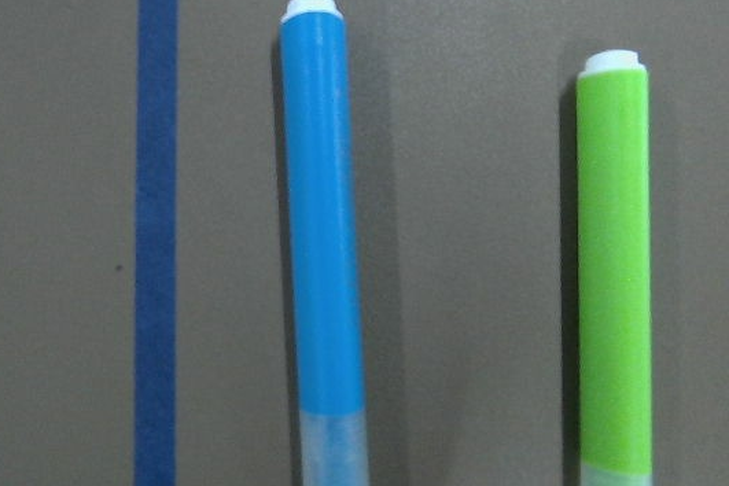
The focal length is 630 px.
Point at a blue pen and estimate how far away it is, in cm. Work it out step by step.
Location: (320, 280)
Edges: (291, 269), (355, 266)
Size in the image = √((355 − 291)² + (269 − 266)²) = 64 px
Real size ≈ 1.5 cm
Distance from the camera = focal length × real size / size in the image = 630 × 1.5 / 64 = 14.8 cm
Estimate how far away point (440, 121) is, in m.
0.159
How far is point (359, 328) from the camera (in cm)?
14.7
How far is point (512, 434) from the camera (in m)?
0.154
